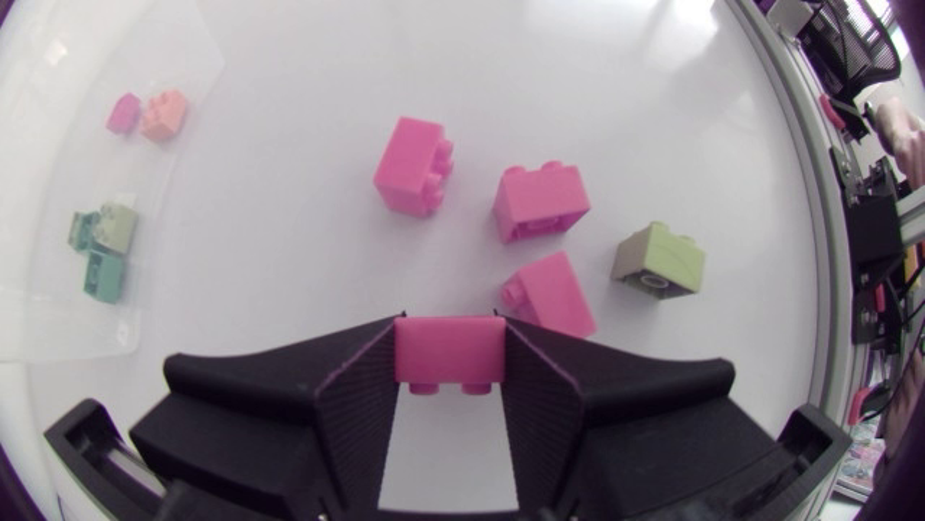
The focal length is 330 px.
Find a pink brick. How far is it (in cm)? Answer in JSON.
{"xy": [415, 165], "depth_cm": 12.2}
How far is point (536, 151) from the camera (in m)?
0.156
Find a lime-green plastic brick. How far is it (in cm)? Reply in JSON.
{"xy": [659, 255], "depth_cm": 10.8}
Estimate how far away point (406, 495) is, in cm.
11.3
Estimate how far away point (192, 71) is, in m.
0.160
